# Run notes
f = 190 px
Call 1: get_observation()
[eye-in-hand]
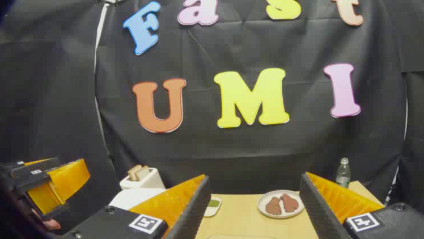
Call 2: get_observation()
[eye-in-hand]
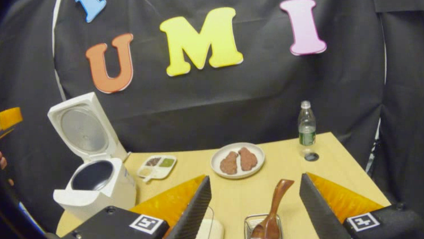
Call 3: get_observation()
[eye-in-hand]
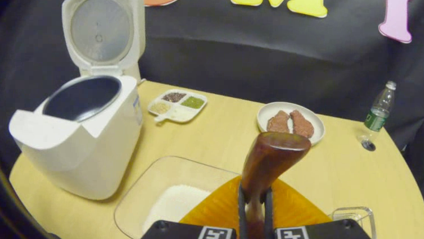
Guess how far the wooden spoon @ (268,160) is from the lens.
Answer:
approx. 8.7 cm
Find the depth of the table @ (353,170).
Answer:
approx. 32.0 cm
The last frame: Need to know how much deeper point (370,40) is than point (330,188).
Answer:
approx. 13.2 cm
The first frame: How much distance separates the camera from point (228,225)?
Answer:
approx. 58.6 cm
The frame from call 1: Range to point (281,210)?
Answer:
approx. 61.2 cm
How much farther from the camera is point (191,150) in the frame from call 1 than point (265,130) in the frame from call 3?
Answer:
48.5 cm
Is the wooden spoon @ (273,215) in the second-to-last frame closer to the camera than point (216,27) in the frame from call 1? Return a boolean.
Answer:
true
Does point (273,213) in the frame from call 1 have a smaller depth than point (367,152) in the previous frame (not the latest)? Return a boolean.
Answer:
true
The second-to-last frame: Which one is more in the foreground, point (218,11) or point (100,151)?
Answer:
point (100,151)
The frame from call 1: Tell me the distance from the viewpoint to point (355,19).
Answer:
approx. 66.3 cm
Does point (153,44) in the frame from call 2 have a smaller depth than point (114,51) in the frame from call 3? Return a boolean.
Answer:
false
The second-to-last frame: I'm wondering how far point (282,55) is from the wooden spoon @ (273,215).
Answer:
approx. 69.0 cm
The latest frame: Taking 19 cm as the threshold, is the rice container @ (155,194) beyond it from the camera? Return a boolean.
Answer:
true
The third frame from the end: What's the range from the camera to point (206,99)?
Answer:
approx. 89.9 cm
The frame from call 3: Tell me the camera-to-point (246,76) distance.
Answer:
approx. 65.0 cm
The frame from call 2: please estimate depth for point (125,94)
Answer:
approx. 83.9 cm
